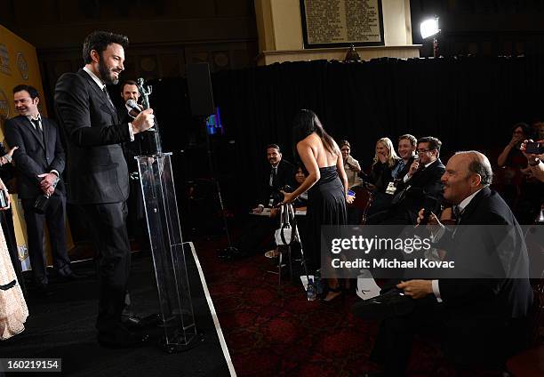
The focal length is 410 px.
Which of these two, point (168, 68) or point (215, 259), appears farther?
point (168, 68)

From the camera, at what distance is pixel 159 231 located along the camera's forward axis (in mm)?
2121

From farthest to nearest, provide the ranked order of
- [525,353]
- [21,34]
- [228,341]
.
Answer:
[21,34]
[228,341]
[525,353]

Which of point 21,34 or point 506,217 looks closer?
point 506,217

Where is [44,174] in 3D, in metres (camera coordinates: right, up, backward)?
(-1.89, 0.11, -3.37)

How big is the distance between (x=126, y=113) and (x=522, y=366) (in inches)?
149

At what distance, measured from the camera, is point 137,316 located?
8.74 ft

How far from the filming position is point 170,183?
214 cm

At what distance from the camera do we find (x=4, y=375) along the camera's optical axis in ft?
6.89

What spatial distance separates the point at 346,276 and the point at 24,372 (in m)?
2.22

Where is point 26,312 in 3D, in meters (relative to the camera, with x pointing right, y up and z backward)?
(-1.58, -0.80, -2.60)

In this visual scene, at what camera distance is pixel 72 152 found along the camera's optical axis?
6.93ft

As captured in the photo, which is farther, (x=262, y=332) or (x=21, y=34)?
(x=21, y=34)

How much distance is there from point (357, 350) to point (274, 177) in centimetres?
247

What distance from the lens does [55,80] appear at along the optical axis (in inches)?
256

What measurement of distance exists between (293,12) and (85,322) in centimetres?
528

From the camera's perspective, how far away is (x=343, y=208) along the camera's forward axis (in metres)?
3.09

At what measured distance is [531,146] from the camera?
8.41 ft

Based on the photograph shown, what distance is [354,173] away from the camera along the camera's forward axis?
5094 mm

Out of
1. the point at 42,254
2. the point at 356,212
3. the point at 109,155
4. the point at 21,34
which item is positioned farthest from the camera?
the point at 21,34

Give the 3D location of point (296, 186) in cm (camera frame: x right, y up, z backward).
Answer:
(27, 2, -455)

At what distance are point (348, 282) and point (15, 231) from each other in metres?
3.06

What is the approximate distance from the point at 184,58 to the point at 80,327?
17.8 feet
